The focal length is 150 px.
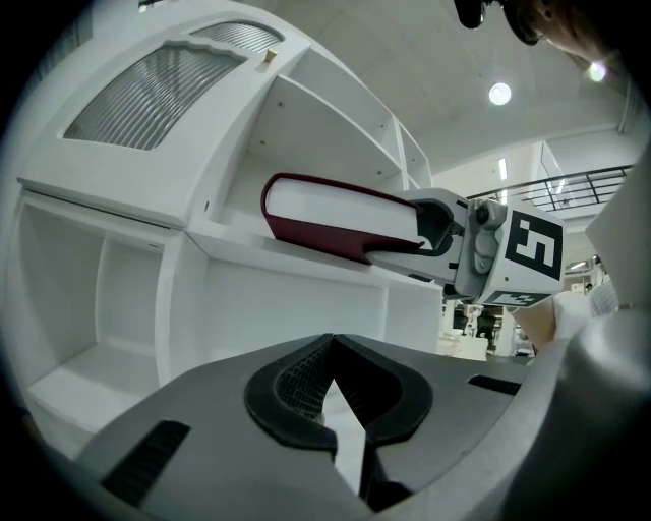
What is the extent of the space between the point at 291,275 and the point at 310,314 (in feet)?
0.442

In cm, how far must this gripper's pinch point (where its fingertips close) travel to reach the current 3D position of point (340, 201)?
10.9

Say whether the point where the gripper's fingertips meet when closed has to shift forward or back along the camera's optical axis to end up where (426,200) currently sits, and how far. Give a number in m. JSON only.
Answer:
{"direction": "forward", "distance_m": 0.040}

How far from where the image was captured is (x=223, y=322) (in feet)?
1.009

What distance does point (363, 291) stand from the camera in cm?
58.3

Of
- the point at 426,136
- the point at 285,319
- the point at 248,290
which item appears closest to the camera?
the point at 248,290

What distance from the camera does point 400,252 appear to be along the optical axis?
0.483ft

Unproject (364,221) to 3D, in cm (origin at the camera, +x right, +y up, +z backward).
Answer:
(3.3, 3.5, -13.9)

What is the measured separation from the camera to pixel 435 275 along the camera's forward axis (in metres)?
0.130

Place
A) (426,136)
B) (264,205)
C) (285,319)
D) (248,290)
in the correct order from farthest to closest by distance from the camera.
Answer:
1. (426,136)
2. (285,319)
3. (248,290)
4. (264,205)

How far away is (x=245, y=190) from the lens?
14.10 inches

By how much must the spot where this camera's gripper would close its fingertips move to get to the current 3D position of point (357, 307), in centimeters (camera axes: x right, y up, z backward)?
(10.0, -13.1, -44.7)

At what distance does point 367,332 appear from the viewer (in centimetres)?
57.8

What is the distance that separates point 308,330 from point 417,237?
40.2 centimetres

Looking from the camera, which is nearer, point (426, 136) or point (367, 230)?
point (367, 230)

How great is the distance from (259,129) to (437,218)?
1.381 feet

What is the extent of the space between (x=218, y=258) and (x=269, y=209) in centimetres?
27.9

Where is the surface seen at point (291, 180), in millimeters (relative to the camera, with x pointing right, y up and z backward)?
(-34, 71, -128)

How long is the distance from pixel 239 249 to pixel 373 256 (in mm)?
156

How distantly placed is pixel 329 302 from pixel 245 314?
252 millimetres

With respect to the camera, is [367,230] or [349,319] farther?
[349,319]

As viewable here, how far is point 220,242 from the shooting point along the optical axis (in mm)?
146

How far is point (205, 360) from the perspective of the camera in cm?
26.8

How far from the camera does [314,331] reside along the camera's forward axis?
44.5cm

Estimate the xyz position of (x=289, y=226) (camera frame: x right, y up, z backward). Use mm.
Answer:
(-35, 29, -133)

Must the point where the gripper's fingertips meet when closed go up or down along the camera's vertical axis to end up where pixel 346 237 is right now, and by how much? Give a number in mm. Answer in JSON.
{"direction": "up", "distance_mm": 74}

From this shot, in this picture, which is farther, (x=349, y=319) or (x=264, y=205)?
(x=349, y=319)
